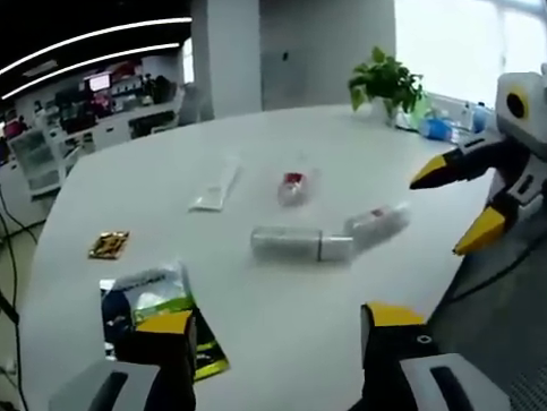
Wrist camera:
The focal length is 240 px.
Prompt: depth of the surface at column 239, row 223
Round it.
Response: about 14 in

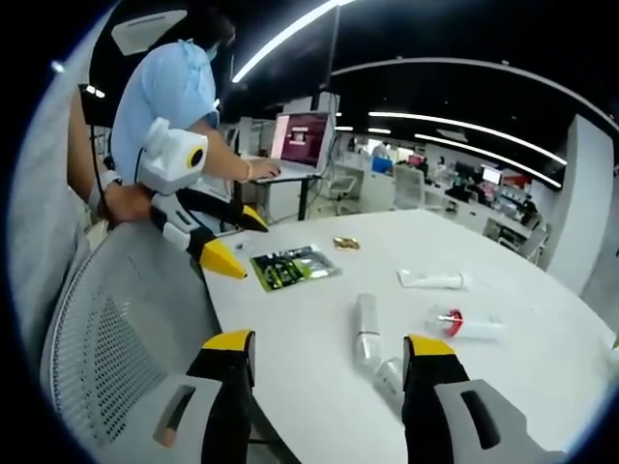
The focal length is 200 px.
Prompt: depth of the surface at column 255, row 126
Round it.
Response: about 151 in

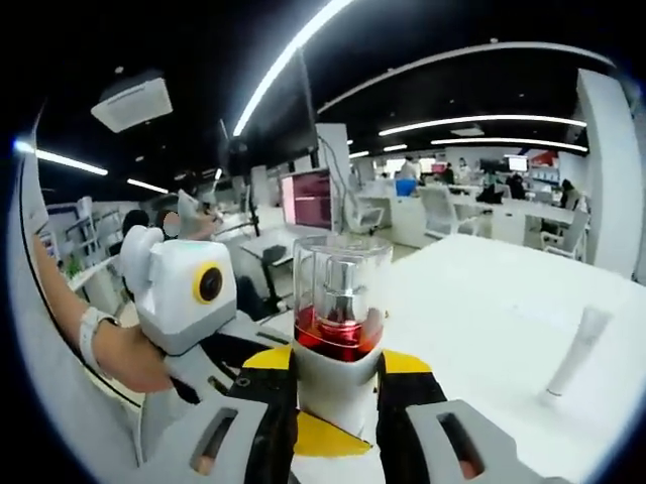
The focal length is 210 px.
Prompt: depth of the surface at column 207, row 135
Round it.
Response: about 123 in

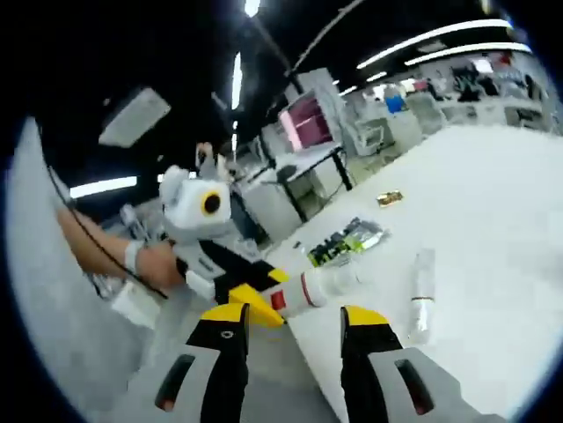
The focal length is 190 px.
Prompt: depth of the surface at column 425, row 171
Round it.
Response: about 17 in

